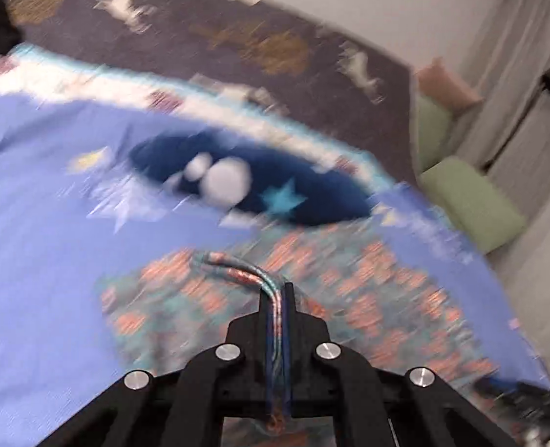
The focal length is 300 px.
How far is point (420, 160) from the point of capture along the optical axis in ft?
4.46

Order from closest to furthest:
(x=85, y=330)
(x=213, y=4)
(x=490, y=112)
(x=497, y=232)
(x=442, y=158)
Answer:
(x=85, y=330)
(x=213, y=4)
(x=497, y=232)
(x=490, y=112)
(x=442, y=158)

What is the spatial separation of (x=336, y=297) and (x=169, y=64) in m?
0.83

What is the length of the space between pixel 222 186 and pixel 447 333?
364 millimetres

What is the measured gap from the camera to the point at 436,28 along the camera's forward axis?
118.2 centimetres

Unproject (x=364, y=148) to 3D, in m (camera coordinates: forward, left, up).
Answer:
(1.055, -0.330, 0.278)

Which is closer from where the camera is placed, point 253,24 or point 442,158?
point 253,24

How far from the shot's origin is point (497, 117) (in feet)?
3.93

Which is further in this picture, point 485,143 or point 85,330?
point 485,143

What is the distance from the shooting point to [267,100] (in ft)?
2.89

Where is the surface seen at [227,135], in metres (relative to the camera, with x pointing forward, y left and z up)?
(0.676, 0.112, 0.206)

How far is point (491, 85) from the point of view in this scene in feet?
3.98

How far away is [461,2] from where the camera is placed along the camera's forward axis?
1082 mm

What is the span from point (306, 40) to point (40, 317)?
118.8 centimetres

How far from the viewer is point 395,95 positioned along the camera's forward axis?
1.19m

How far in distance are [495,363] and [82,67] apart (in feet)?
3.76

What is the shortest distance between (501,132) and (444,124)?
1.095 feet

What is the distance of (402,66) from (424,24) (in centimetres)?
31.9

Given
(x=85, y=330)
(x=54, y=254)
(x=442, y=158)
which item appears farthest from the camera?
(x=442, y=158)

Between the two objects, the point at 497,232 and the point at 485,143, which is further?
the point at 485,143

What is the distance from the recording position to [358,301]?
32.6 centimetres

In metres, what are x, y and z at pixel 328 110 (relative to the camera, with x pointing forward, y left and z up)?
(1.035, -0.198, 0.413)

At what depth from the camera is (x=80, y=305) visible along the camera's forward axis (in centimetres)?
20.4
